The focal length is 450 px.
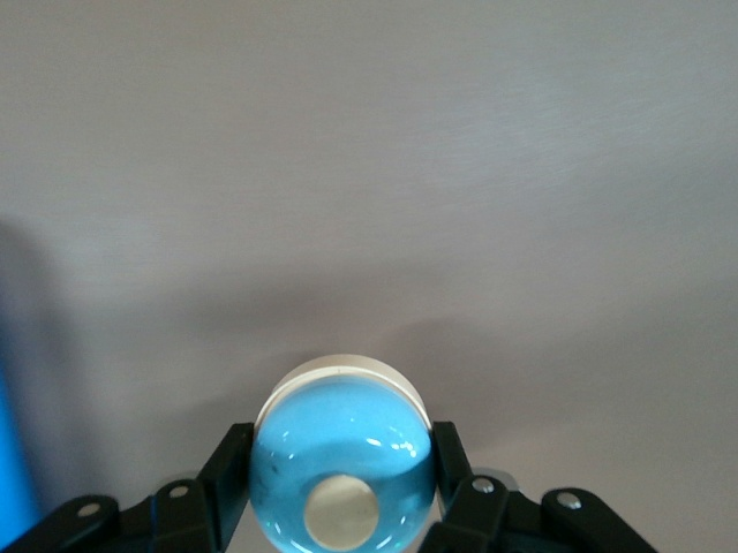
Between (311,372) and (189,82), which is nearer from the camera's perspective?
(311,372)

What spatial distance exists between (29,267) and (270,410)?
0.520ft

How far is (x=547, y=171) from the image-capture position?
0.201 m

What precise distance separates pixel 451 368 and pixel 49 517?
15.7cm

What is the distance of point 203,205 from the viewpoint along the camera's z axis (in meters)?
0.206

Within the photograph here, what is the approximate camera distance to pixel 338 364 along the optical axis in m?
0.145

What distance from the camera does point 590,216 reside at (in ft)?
0.663

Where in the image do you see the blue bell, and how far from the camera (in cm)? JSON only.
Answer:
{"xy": [343, 462], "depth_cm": 12.0}

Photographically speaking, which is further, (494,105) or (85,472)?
(85,472)

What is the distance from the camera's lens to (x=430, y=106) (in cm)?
19.9

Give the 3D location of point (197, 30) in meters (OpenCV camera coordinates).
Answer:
(-0.078, -0.111, 0.198)

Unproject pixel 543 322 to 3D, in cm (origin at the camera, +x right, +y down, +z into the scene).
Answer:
(8.0, 2.0, 20.8)

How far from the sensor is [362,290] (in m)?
0.209

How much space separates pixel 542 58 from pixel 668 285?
4.65 inches

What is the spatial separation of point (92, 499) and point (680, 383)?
237 millimetres

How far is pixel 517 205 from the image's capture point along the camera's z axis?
7.98 inches

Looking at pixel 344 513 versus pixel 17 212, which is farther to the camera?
pixel 17 212

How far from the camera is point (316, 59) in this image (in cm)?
19.8
